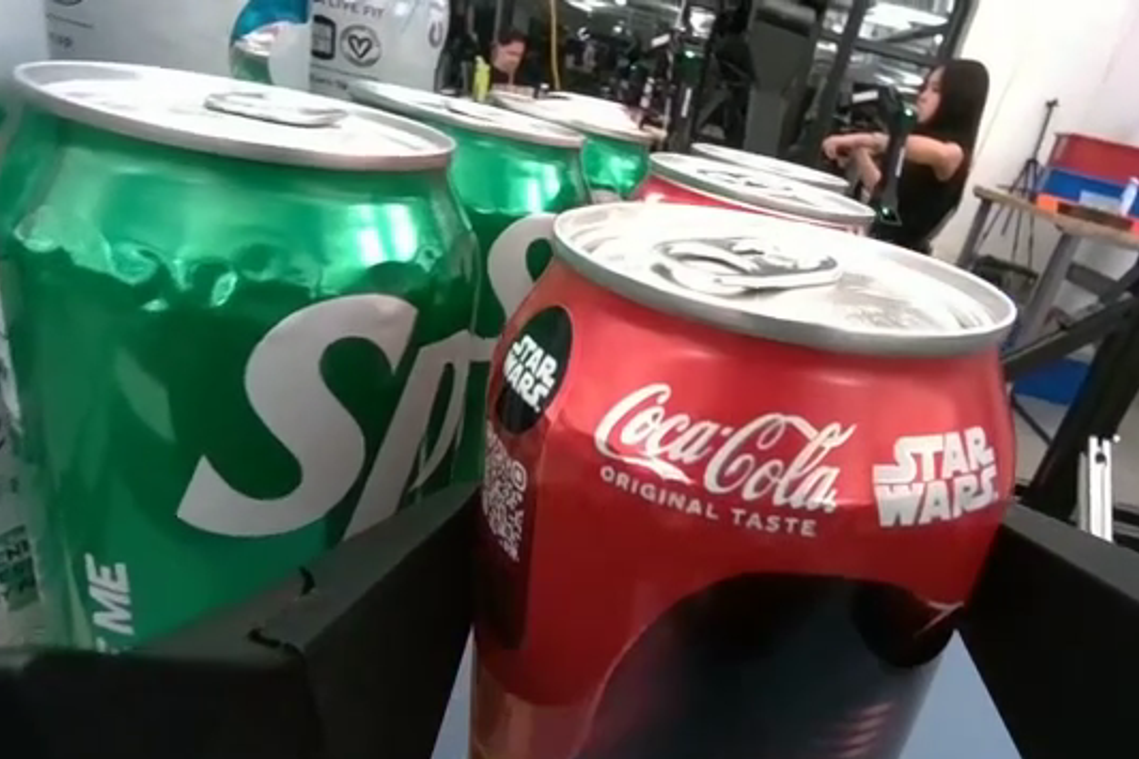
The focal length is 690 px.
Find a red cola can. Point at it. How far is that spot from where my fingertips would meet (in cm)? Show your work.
Where the fingertips would meet: pixel (709, 513), depth ≈ 11.0 cm
Red cola can: pixel (751, 482), depth ≈ 6.6 cm
Forward = object depth - fingertip depth = 6.6 - 11.0 = -4.4 cm
Right of the fingertips ≈ 0.0 cm
Down from the fingertips ≈ -1.1 cm
Straight-line distance = sqrt(forward^2 + right^2 + down^2) = sqrt((-4.4)^2 + 0.0^2 + (-1.1)^2) = 4.5 cm
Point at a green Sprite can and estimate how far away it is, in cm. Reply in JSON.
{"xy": [518, 180], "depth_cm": 14.7}
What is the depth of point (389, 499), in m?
0.11
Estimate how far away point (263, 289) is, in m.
0.08
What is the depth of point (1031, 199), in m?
4.44
